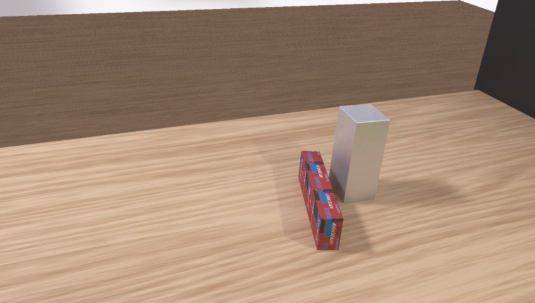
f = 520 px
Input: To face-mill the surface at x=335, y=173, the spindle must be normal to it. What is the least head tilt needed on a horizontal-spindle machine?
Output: Approx. 0 deg
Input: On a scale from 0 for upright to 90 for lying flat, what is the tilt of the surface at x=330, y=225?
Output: Approx. 0 deg
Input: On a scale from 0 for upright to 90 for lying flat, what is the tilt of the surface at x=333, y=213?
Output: Approx. 90 deg
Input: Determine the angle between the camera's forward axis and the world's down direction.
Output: Approx. 61 deg
